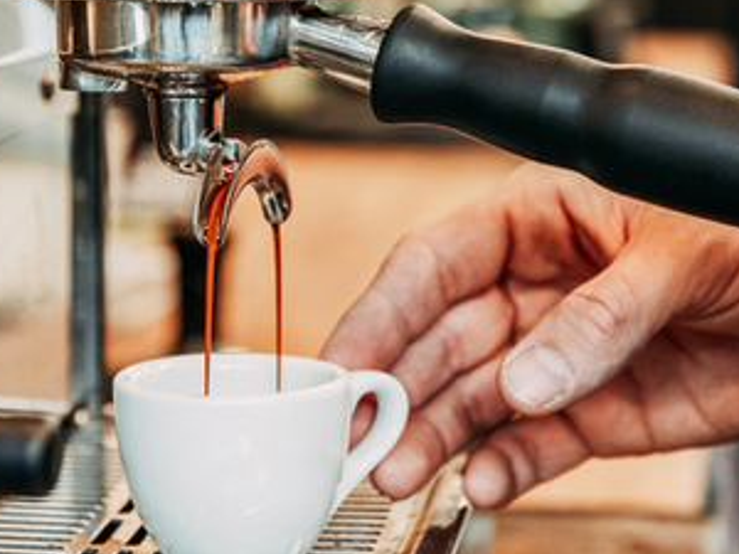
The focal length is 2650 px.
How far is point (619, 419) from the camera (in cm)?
82.9
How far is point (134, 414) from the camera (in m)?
0.65
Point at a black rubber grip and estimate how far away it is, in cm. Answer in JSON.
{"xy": [607, 119], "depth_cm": 60.5}
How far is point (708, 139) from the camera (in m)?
0.60
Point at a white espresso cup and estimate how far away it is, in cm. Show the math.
Location: (247, 454)
Endpoints: (129, 476), (405, 422)
Apparent size = √((405 - 129)² + (476 - 422)²) = 281 px
Real size ≈ 6.9 cm
Distance from the camera = focal length × real size / apparent size = 2650 × 6.9 / 281 = 65.1 cm
